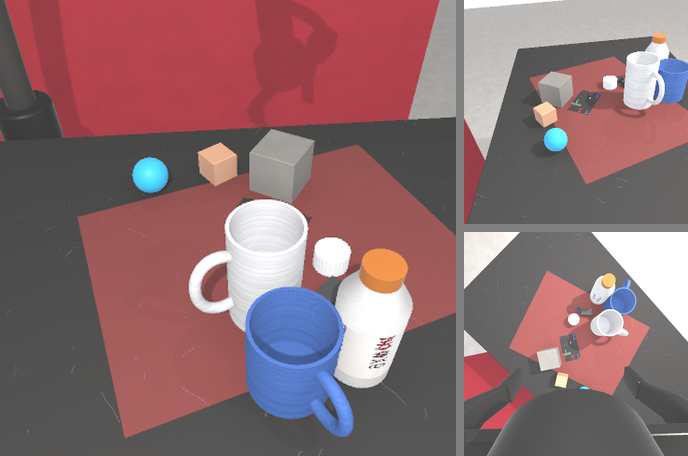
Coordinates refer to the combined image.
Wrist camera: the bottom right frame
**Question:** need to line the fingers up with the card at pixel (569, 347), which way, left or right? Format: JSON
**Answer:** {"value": "left"}

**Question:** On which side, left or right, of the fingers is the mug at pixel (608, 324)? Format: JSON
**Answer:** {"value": "right"}

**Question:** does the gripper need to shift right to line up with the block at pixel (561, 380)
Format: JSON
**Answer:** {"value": false}

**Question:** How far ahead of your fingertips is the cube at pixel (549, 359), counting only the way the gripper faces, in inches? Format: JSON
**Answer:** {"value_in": 8.9}

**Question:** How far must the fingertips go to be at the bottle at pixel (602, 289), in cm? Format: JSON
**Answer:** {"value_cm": 25.5}

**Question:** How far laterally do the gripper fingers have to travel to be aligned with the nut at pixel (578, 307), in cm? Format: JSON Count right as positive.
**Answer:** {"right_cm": 1.7}

